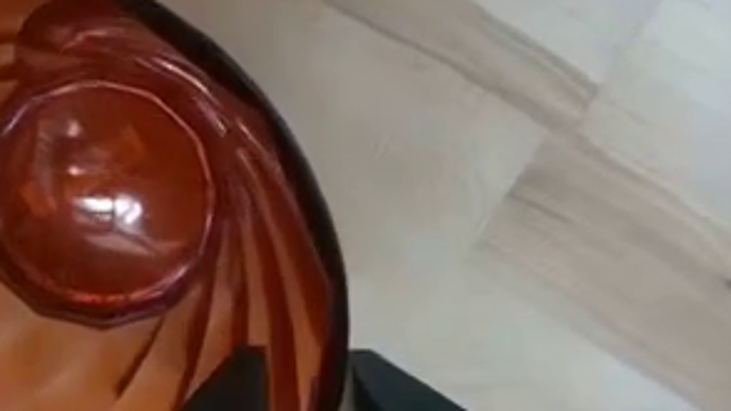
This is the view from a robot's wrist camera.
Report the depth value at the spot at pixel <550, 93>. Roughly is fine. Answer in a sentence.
In this image, the depth of the spot at pixel <550, 93> is roughly 214 mm.

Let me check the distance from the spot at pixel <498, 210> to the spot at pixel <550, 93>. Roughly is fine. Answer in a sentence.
The Euclidean distance from the spot at pixel <498, 210> to the spot at pixel <550, 93> measures 32 mm.

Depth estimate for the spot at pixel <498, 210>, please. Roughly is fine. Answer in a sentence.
Relative to the camera, the spot at pixel <498, 210> sits at a depth of 216 mm.

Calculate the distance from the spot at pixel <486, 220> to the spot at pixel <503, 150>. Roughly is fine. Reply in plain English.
Straight-line distance, the spot at pixel <486, 220> to the spot at pixel <503, 150>: 18 mm.

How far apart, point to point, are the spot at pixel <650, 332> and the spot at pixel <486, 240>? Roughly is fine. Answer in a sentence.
The 3D distance between the spot at pixel <650, 332> and the spot at pixel <486, 240> comes to 53 mm.

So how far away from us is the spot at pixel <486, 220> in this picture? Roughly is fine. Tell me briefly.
The depth of the spot at pixel <486, 220> is 216 mm.

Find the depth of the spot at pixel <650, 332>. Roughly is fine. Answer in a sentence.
Along the camera's viewing axis, the spot at pixel <650, 332> is 229 mm out.

